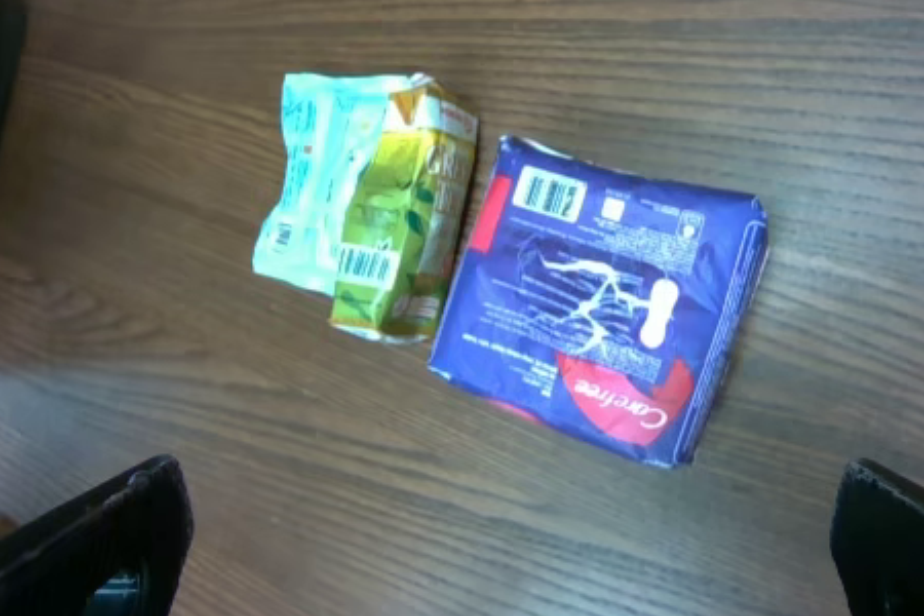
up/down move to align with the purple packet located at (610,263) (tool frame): 5.5 cm down
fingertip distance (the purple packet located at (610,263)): 20.3 cm
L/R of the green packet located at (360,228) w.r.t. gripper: left
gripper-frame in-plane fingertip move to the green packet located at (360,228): 7.8 cm left / 6.3 cm down
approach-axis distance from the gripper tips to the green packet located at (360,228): 24.7 cm
